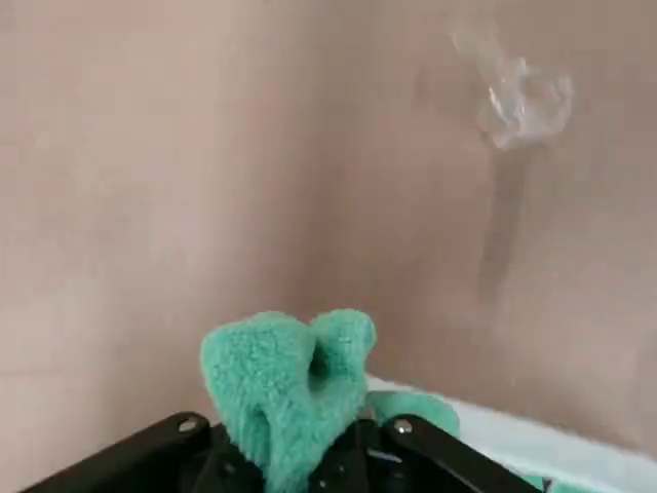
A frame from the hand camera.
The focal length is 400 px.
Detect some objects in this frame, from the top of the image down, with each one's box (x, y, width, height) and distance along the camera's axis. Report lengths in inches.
clear plastic wrapper: [449, 0, 125, 149], 12.7 in
white tray: [369, 377, 288, 116], 12.3 in

